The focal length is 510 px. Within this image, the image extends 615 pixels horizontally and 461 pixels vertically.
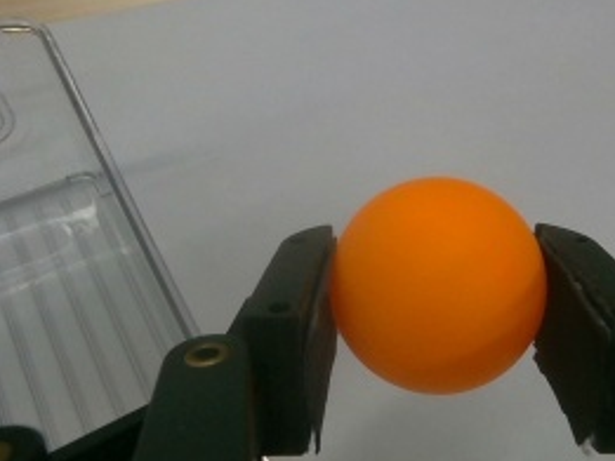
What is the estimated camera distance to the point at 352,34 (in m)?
0.304

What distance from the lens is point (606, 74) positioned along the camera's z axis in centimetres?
30.4

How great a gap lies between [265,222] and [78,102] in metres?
0.106

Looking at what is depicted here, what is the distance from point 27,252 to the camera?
0.707 ft

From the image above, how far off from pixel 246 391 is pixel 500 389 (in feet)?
0.524

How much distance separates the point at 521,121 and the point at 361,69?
0.313 feet

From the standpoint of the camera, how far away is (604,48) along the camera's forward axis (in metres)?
0.320

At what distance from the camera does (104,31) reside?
288 millimetres

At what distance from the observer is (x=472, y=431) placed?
0.601 feet

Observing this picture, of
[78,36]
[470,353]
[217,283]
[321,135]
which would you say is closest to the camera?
[470,353]

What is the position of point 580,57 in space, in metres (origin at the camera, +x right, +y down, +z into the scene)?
(0.178, -0.114, 0.312)

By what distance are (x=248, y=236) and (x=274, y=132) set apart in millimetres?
61

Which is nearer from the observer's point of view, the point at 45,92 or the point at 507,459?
the point at 507,459

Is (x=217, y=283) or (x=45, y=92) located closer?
(x=217, y=283)

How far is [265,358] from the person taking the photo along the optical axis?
0.239 ft

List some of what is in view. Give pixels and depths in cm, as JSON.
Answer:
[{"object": "held orange ball", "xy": [439, 285], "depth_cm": 6.8}]

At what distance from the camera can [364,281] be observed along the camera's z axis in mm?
74

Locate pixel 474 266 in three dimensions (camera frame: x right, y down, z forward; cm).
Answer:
(2.3, 0.5, 6.8)
